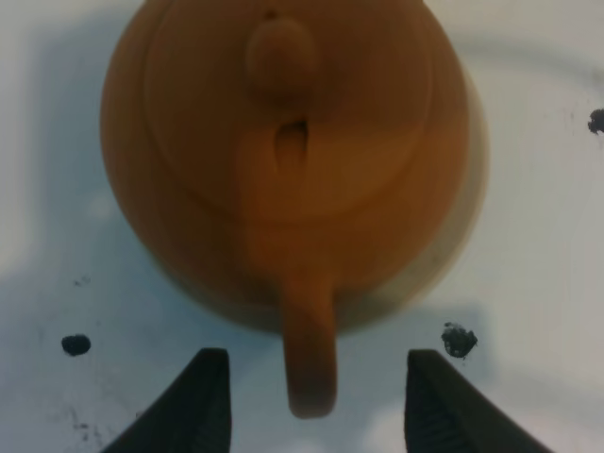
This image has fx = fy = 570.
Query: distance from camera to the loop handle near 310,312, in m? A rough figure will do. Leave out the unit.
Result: 0.11
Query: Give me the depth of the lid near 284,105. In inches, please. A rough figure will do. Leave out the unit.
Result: 4
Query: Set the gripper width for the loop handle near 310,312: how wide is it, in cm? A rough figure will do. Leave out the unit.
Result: 1
